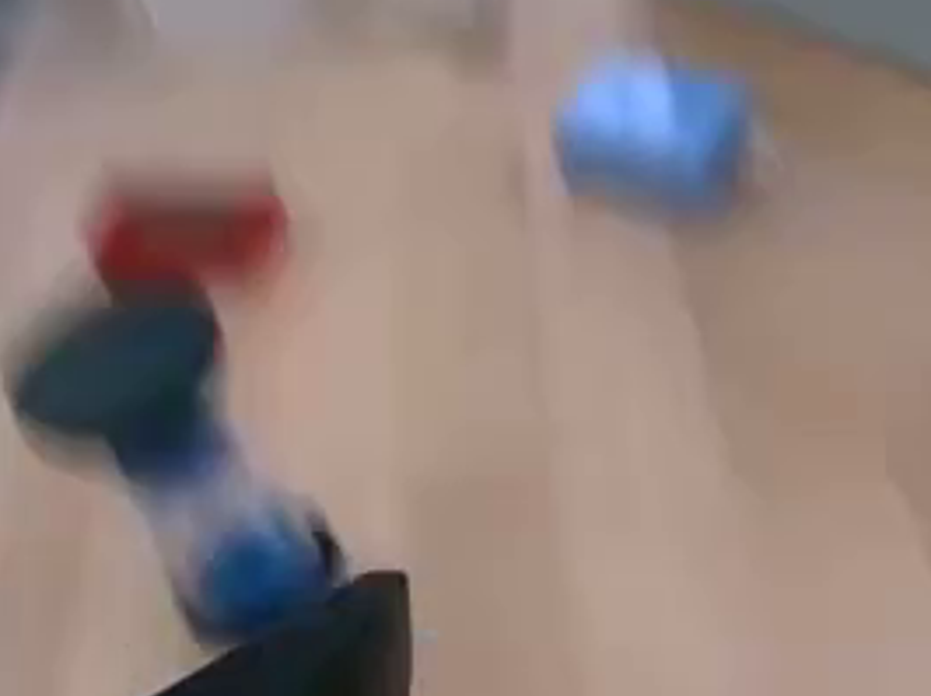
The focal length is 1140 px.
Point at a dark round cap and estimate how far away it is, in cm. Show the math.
Pixel: (110, 379)
Endpoints: (12, 392), (216, 360)
Size in pixels = sqrt((216 - 12)**2 + (392 - 360)**2) = 206 px
Physical size ~ 4.4 cm
Depth = focal length * physical size / size in pixels = 1140 * 4.4 / 206 = 24.3 cm
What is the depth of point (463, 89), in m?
0.455
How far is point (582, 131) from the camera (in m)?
0.391
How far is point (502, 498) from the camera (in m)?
0.332
